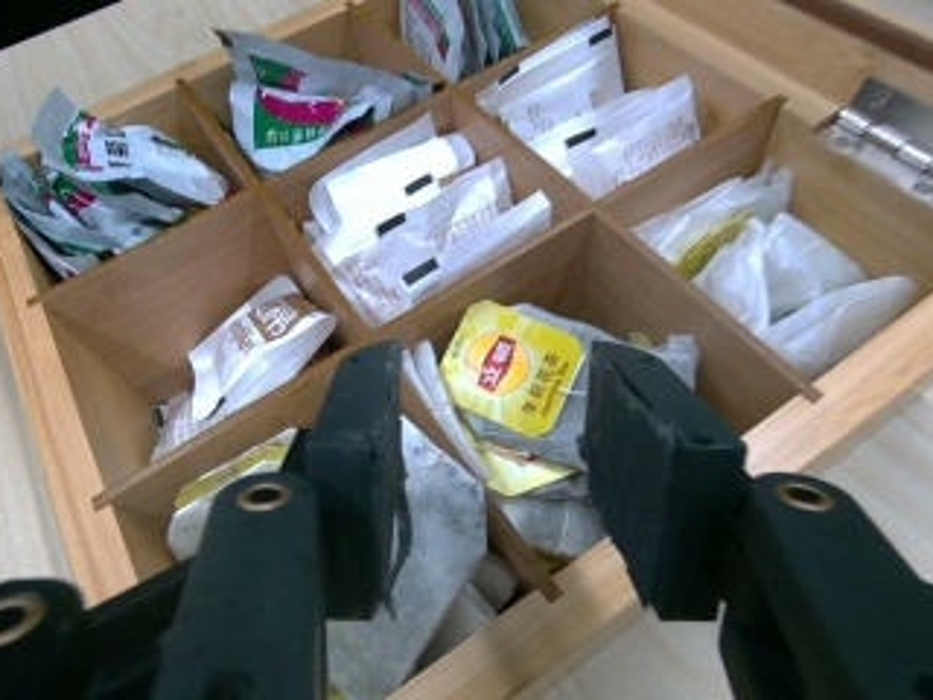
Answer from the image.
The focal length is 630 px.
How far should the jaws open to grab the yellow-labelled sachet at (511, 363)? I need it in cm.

To grasp the yellow-labelled sachet at (511, 363), the gripper must open about 3.2cm.

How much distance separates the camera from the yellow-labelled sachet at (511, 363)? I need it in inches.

In this image, the depth of the yellow-labelled sachet at (511, 363) is roughly 6.3in.

